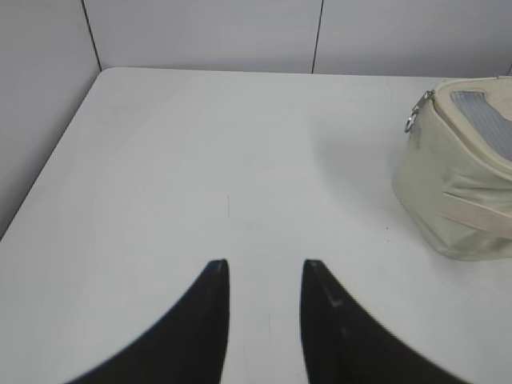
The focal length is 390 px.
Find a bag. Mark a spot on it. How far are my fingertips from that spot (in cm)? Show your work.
Where the fingertips would meet: pixel (265, 295), depth ≈ 12.0 cm
Bag: pixel (455, 177), depth ≈ 38.1 cm
Ahead = object depth − fingertip depth = 38.1 − 12.0 = 26.1 cm
Right of the fingertips ≈ 18.9 cm
Down from the fingertips ≈ -3.7 cm
Distance = √(ahead² + right² + down²) = √(26.1² + 18.9² + (-3.7)²) = 32.4 cm
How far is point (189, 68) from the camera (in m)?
0.737
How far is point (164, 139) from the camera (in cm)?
57.2
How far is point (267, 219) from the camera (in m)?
0.469
